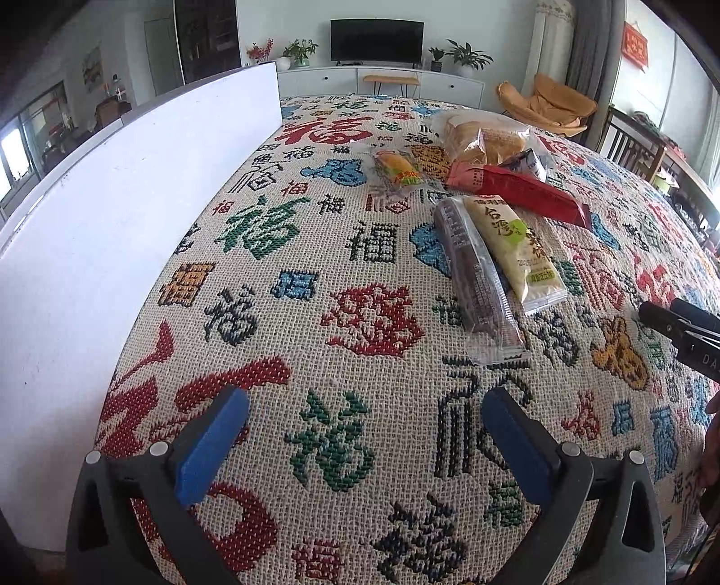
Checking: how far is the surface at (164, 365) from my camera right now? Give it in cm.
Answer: Roughly 11.5 cm.
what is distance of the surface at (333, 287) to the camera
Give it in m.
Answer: Maybe 0.146 m.
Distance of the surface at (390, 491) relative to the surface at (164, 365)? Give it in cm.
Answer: About 12.3 cm apart.
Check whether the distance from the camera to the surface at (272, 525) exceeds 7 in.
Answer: nope
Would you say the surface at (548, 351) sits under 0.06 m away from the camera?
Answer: nope
